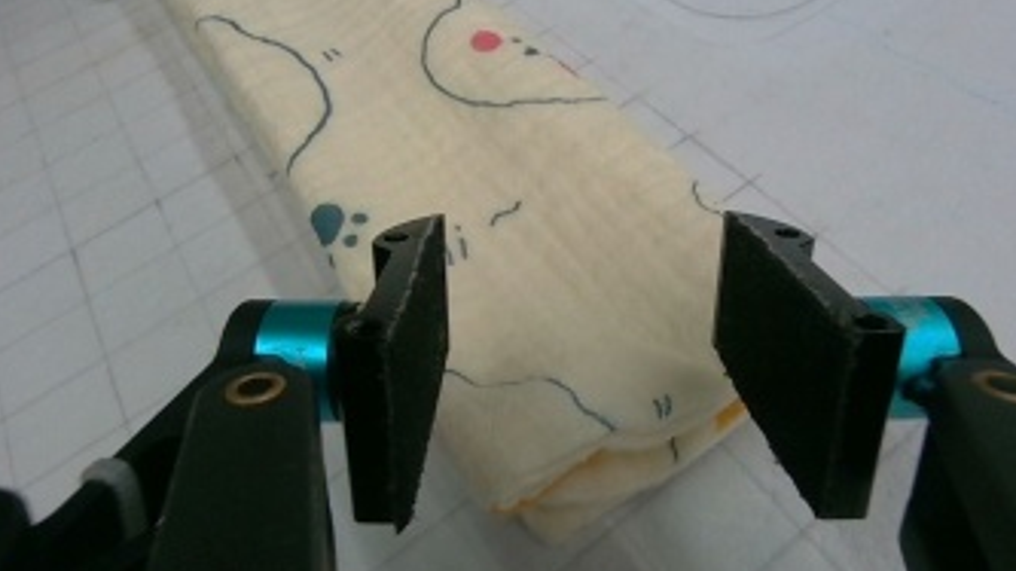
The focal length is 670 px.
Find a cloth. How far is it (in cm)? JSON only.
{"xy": [419, 114], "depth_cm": 15.5}
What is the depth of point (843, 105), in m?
0.162
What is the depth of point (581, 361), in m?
0.109
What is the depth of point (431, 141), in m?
0.150
